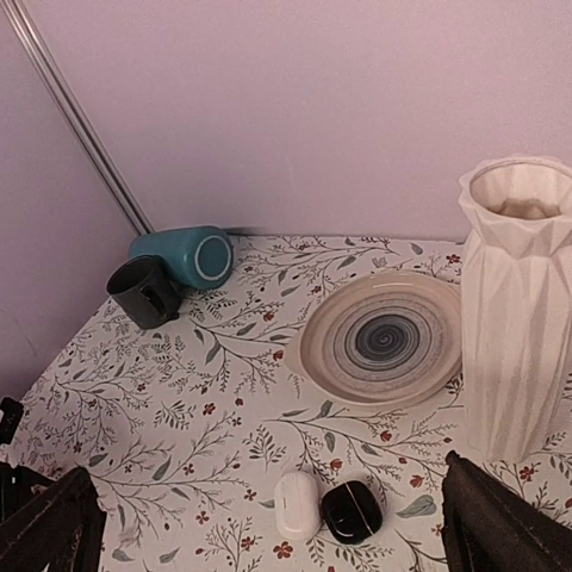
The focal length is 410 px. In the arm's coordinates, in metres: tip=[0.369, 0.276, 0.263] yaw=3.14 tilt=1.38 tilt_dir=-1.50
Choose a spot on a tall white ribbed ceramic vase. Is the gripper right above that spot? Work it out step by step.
Tall white ribbed ceramic vase: pixel (527, 205)
Spot straight below the gripper: below the image
Offset right in the image: about 0.141 m
Offset up in the image: about 0.134 m
Image right, in the arm's axes = (cos(yaw), sin(yaw)) = (cos(3.14), sin(3.14)) = (-1.000, 0.002)
Image up, in the arm's axes = (-sin(yaw), cos(yaw)) = (-0.002, -1.000)
Move = offset right * image right + offset up * image up = 0.141 * (-1.000, 0.002) + 0.134 * (-0.002, -1.000) = (-0.141, -0.134) m
Target = tip + move = (0.369, 0.276) + (-0.141, -0.134) = (0.228, 0.142) m
Distance to move = sqrt((-0.141)^2 + (-0.134)^2) = 0.195 m
Lined up (within 0.02 m)? 0.195 >= 0.02, so no
